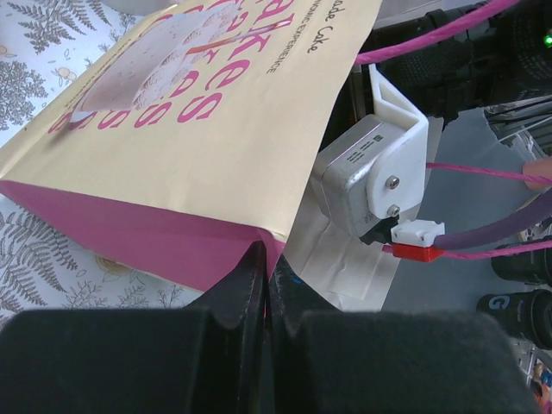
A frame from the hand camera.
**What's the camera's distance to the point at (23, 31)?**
about 33.0 cm

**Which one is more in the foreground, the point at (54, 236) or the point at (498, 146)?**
the point at (54, 236)

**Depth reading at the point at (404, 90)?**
about 18.8 cm

